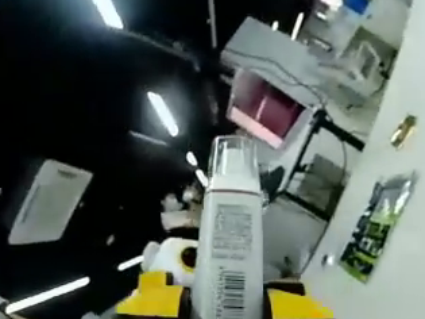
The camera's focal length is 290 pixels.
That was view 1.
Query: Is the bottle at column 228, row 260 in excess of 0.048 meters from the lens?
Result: yes
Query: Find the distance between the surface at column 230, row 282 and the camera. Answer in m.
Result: 0.10 meters
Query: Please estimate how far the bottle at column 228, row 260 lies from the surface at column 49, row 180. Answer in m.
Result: 2.68 meters
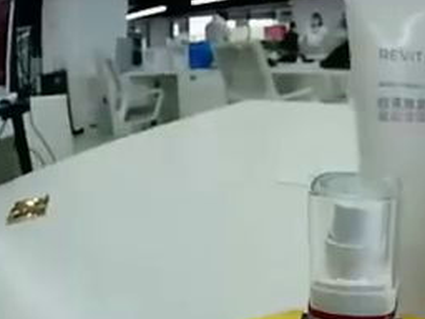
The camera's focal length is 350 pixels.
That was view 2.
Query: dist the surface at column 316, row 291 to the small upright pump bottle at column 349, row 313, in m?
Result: 0.01 meters
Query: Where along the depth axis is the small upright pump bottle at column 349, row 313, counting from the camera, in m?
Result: 0.09 meters
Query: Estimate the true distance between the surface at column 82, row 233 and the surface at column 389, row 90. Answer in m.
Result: 0.34 meters
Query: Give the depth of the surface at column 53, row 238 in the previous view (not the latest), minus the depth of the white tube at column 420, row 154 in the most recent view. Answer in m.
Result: 2.74 meters
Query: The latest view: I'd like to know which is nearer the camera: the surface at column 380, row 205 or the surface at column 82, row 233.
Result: the surface at column 380, row 205
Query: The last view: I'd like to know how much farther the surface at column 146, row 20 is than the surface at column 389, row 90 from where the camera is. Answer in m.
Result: 5.33 meters
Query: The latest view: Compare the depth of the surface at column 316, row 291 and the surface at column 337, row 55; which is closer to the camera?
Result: the surface at column 316, row 291
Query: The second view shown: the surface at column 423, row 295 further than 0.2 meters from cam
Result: no
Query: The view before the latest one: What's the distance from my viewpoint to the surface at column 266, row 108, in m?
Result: 0.83 meters
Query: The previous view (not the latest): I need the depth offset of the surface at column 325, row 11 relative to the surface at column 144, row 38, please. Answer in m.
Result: 3.76 meters
